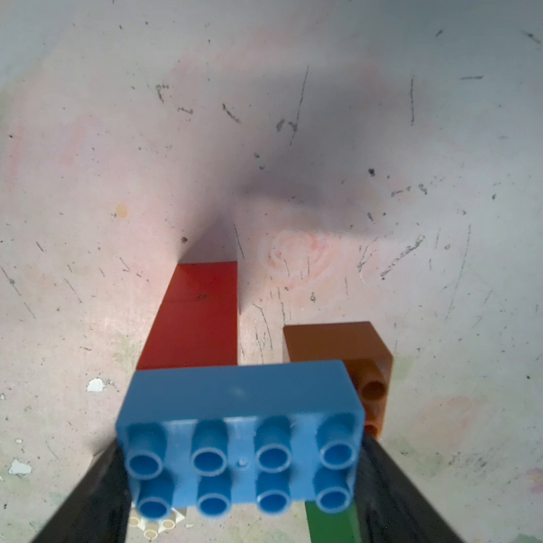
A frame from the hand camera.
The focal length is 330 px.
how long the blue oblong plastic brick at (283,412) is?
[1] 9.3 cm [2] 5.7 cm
[2]
